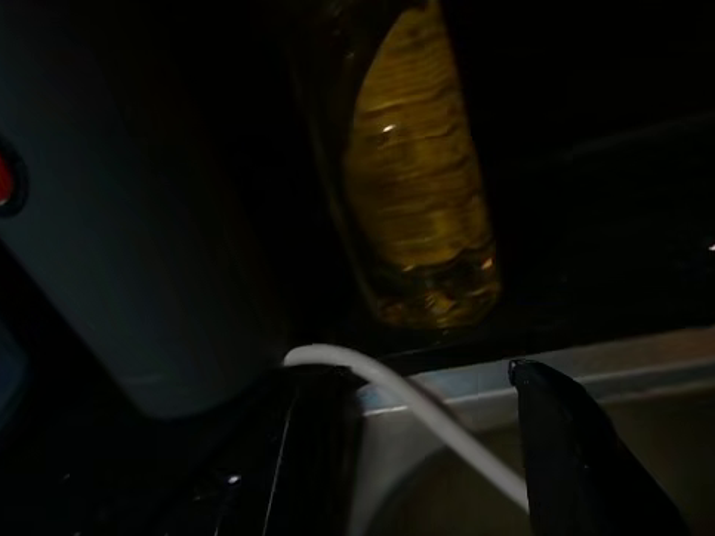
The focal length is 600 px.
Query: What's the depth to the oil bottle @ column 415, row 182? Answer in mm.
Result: 304 mm
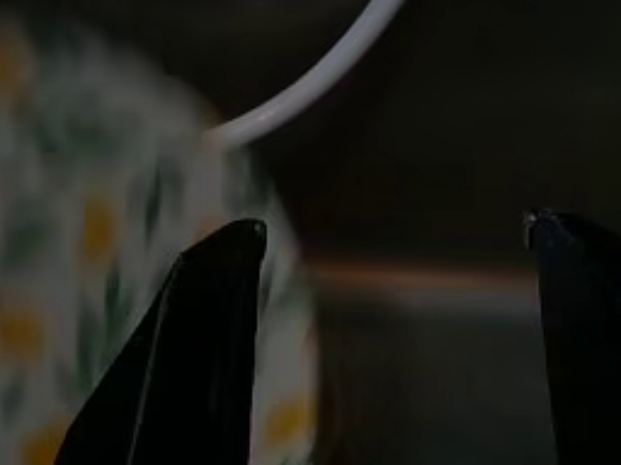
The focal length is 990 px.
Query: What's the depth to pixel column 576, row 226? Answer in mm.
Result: 101 mm
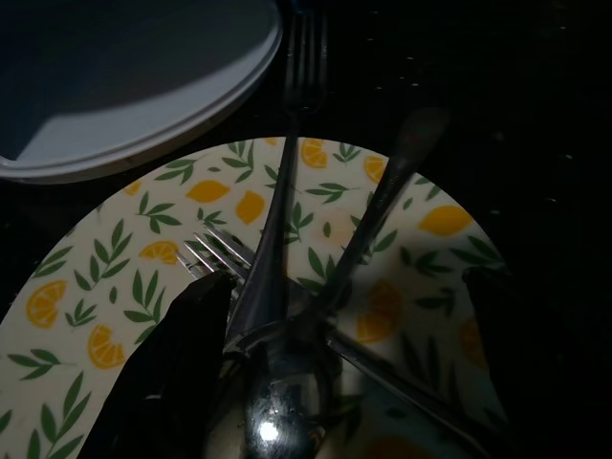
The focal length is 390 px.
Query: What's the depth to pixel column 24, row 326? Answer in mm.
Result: 151 mm
